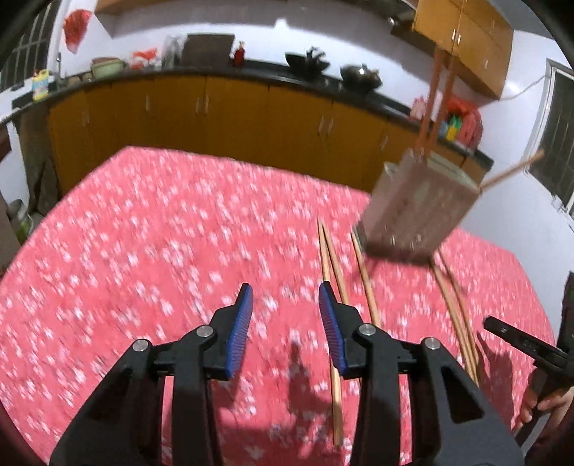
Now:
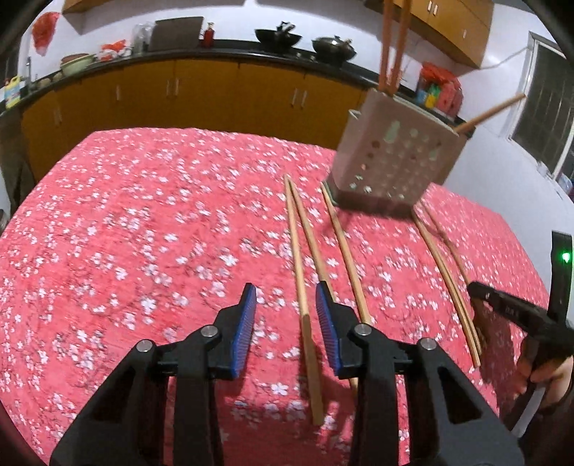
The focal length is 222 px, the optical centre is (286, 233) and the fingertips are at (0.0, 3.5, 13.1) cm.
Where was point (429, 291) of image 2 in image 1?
[439, 335]
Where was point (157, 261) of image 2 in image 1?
[202, 298]
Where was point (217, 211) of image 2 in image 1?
[258, 253]
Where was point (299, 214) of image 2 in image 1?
[331, 261]
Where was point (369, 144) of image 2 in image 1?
[400, 202]
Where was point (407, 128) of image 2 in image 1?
[435, 187]
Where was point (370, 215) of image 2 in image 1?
[393, 262]
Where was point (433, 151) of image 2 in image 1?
[455, 206]
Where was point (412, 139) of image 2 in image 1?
[438, 196]
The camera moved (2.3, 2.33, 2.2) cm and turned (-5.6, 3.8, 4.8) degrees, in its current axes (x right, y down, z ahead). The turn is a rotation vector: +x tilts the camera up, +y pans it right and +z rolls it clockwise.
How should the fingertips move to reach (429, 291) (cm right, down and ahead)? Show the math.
Match in image 1: (439, 335)
Lens distortion: too large to triangulate
Depth by eye ≈ 19.5 cm
Right of the camera ≈ 15.3 cm
Down from the camera ≈ 6.3 cm
Offset = (right, down, depth) - fingertips = (15.3, 6.3, 19.5) - (0.0, 3.5, 13.1) = (15.3, 2.8, 6.4) cm
Is that point where the fingertips would close? no
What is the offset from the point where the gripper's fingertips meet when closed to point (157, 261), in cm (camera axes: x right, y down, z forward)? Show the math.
Match in image 1: (202, 298)
Lens distortion: too large to triangulate
Depth by eye ≈ 15.4 cm
Right of the camera ≈ -10.2 cm
Down from the camera ≈ 2.2 cm
Offset = (right, down, depth) - fingertips = (-10.2, 2.2, 15.4) - (0.0, 3.5, 13.1) = (-10.2, -1.3, 2.3) cm
Is that point where the fingertips would close? no
